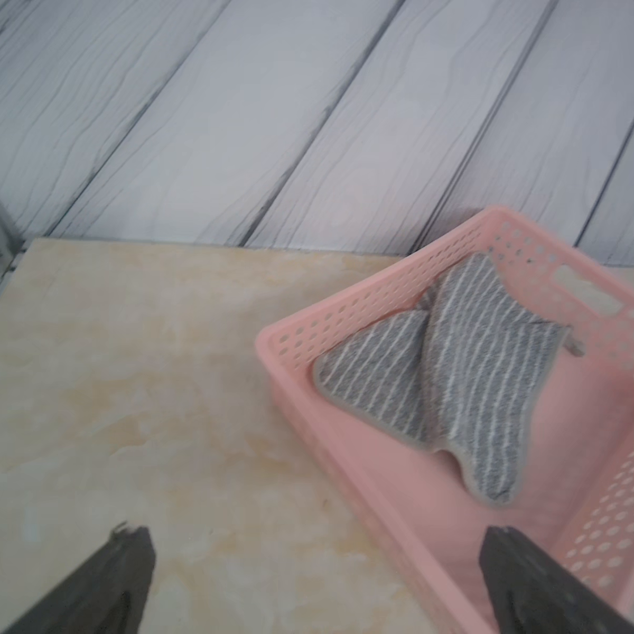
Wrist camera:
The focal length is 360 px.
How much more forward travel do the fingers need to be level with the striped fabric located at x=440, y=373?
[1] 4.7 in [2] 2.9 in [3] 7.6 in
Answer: [3] 7.6 in
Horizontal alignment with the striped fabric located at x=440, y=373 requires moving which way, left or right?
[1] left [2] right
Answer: [2] right
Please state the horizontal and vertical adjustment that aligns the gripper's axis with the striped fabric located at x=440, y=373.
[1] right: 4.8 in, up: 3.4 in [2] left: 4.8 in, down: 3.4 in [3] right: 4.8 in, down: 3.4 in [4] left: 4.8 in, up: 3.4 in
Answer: [3] right: 4.8 in, down: 3.4 in
